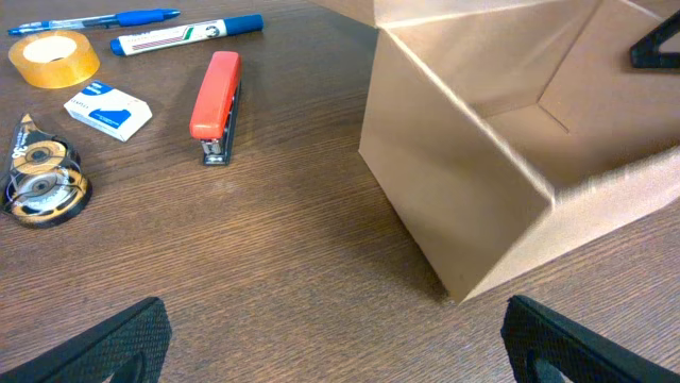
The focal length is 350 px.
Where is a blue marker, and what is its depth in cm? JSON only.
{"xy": [133, 44], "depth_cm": 30.1}
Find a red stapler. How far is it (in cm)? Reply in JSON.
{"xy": [216, 110], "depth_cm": 22.5}
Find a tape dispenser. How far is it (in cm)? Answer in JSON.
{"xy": [46, 185], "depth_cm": 21.2}
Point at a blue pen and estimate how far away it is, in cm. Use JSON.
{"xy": [135, 17], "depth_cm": 32.9}
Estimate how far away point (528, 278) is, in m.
0.222
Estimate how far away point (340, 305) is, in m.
0.201
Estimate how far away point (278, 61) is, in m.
0.325
